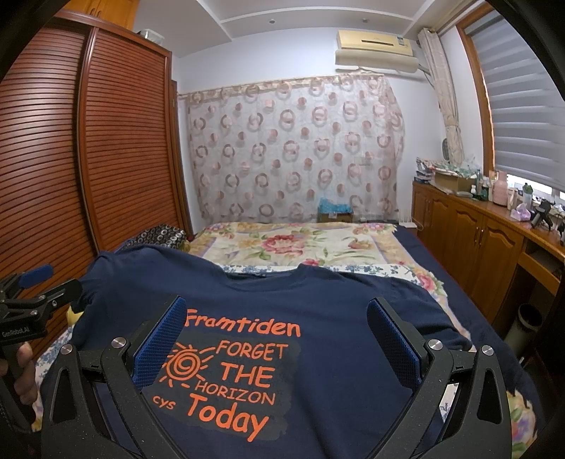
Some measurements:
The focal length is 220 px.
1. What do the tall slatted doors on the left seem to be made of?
They seem to be made of reddish-brown wood.
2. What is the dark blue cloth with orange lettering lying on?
the floral bedding
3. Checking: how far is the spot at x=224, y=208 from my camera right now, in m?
around 2.28 meters
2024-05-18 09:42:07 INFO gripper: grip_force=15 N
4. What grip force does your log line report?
15 N
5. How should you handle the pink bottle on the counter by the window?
grip it gently and keep it upright
